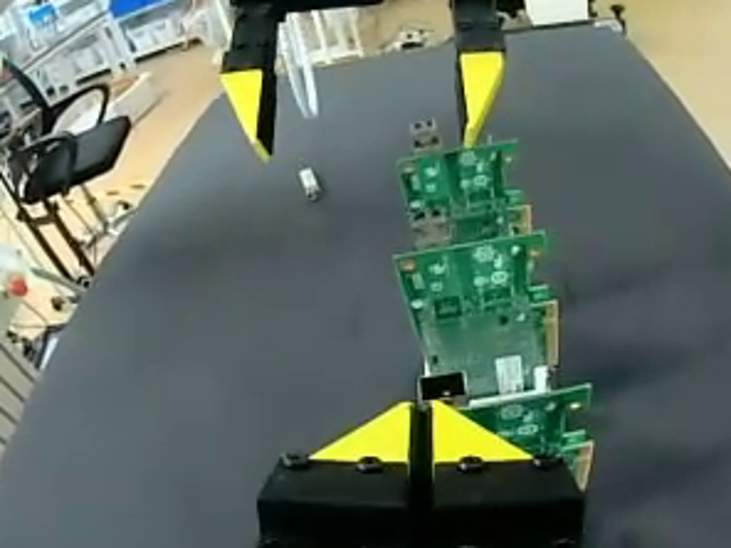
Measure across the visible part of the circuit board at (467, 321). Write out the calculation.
Actual size ≈ 6.7 cm
Edges: (417, 330), (556, 307)
Size in the image = sqrt((556 - 417)^2 + (330 - 307)^2) = 141 px
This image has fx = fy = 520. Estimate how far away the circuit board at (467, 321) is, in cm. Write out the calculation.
Depth = focal length * actual size / size in the image = 520 * 6.7 / 141 = 24.7 cm
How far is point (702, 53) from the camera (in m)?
2.242
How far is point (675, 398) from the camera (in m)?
0.287
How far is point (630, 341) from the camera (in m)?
0.329
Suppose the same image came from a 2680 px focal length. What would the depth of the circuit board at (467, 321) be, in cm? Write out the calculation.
Depth = focal length * actual size / size in the image = 2680 * 6.7 / 141 = 127.3 cm
